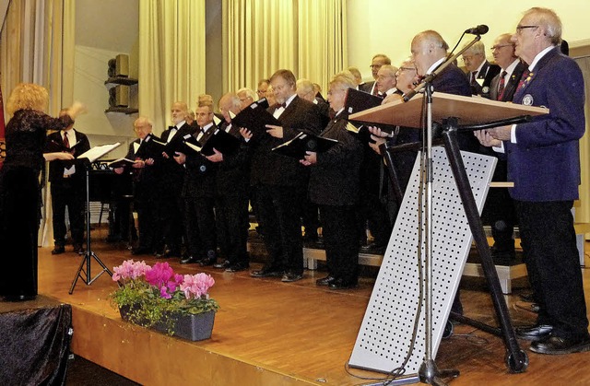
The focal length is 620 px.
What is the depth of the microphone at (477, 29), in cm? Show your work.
Edge pixels: (464, 33), (488, 28)
Physical size across the view ≈ 7.9 cm
Size in pixels = sqrt((488 - 464)^2 + (33 - 28)^2) = 25 px
Distance from the camera = focal length * physical size / size in pixels = 620 * 7.9 / 25 = 195.9 cm
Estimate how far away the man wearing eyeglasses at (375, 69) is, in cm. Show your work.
Edge pixels: (384, 54), (366, 91)
Physical size across the view ≈ 33.8 cm
Size in pixels = sqrt((384 - 366)^2 + (91 - 54)^2) = 41 px
Distance from the camera = focal length * physical size / size in pixels = 620 * 33.8 / 41 = 511.1 cm
